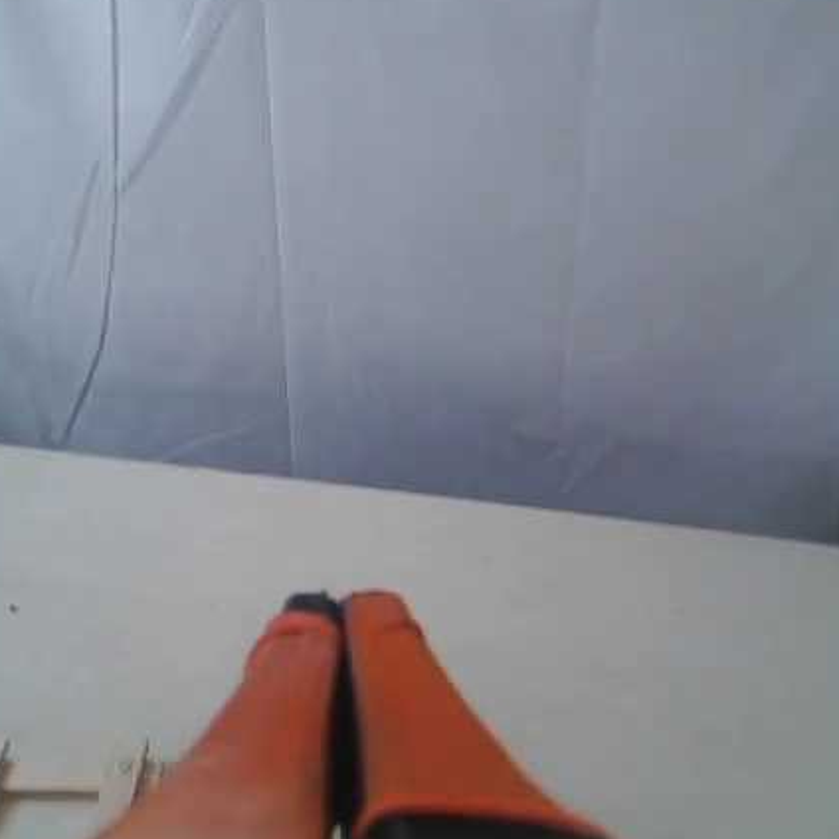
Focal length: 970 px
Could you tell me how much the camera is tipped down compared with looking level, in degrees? 28
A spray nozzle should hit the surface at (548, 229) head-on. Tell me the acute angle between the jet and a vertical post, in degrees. 90
